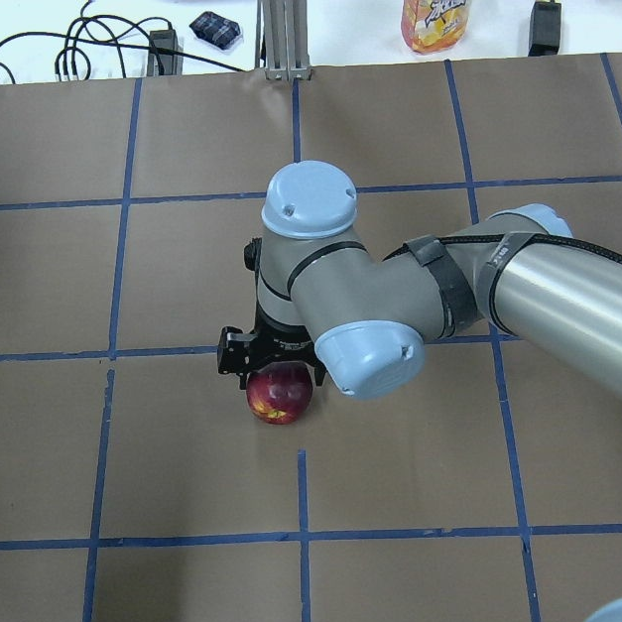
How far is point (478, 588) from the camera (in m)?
0.75
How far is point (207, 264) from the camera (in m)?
0.94
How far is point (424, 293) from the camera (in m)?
0.53
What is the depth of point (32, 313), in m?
0.93
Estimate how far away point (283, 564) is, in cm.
77.3
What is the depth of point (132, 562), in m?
0.78
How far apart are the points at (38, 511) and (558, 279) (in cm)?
63.2
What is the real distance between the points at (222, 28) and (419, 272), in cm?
86.5
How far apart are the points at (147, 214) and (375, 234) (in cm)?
32.3
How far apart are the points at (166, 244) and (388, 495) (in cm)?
45.1
